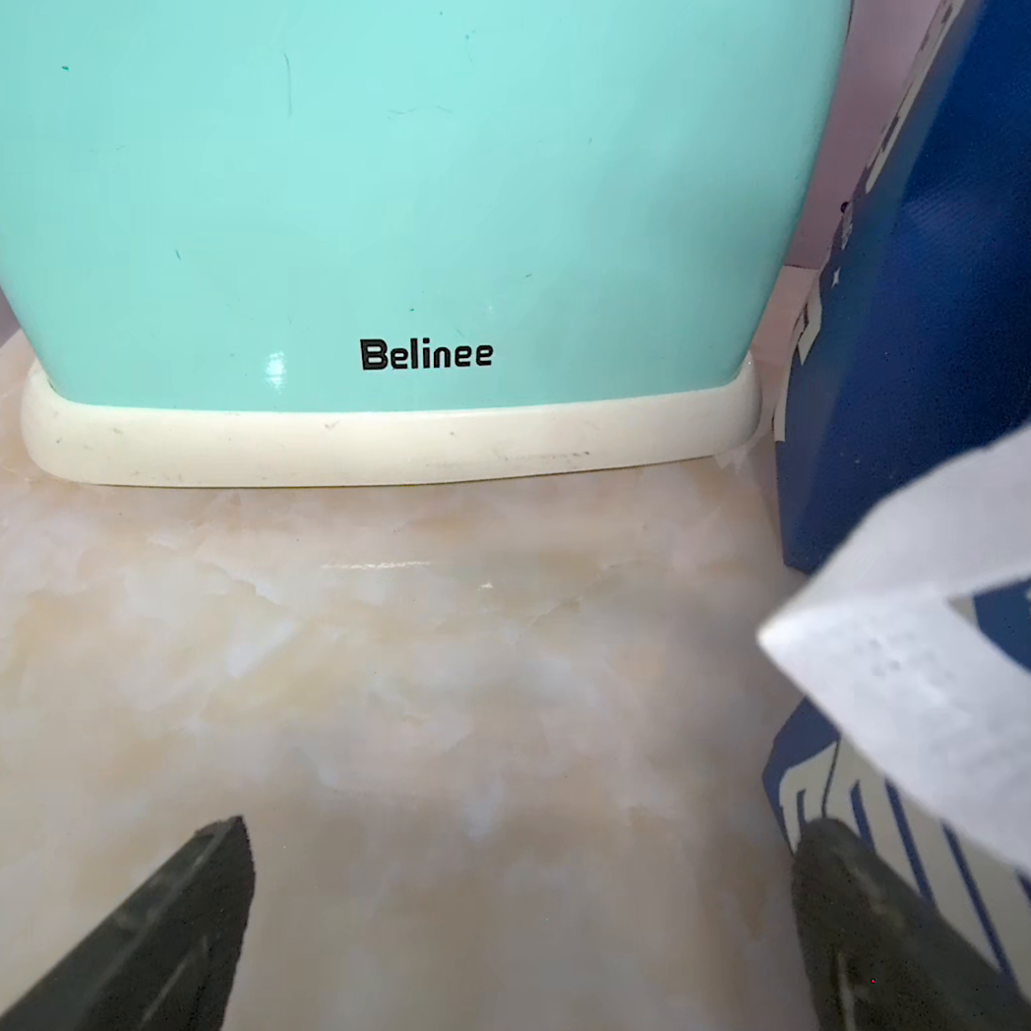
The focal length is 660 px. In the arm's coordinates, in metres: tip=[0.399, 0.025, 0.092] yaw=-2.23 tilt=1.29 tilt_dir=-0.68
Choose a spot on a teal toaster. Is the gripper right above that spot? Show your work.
Teal toaster: at (380, 184)
Spot straight below the gripper: (484, 1001)
Offset right in the picture ≈ -0.038 m
Offset up in the picture ≈ 0.141 m
Picture right, in the arm's axes = (cos(yaw), sin(yaw)) = (cos(-2.23), sin(-2.23)) = (-0.612, -0.790)
Picture up, in the arm's axes = (-sin(yaw), cos(yaw)) = (0.790, -0.612)
Move = offset right × picture right + offset up × picture up = -0.038 × (-0.612, -0.790) + 0.141 × (0.790, -0.612) = (0.135, -0.056) m
New position = tip + move = (0.399, 0.025) + (0.135, -0.056) = (0.534, -0.031) m
Length of the move = √(0.135² + (-0.056)²) = 0.146 m
Lined up (within 0.02 m)? 0.146 ≥ 0.02, so no
